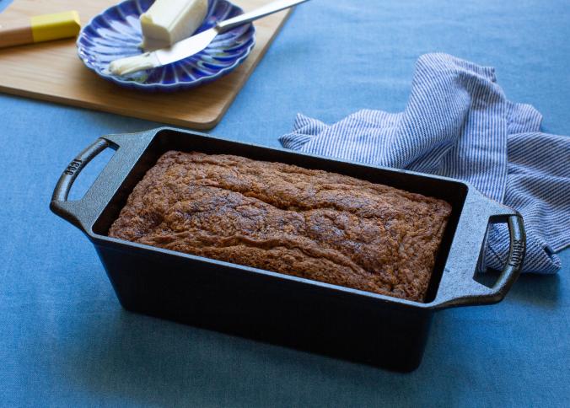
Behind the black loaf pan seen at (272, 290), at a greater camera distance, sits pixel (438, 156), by 0.163 metres.
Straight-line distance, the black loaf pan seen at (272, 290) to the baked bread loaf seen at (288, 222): 0.056 metres.
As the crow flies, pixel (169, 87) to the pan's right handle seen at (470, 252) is 0.333 metres.
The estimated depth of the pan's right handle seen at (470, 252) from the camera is 0.644 metres.
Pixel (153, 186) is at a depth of 0.696 metres.
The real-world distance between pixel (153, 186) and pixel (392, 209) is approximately 0.161 metres.
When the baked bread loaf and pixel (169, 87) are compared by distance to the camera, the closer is the baked bread loaf.
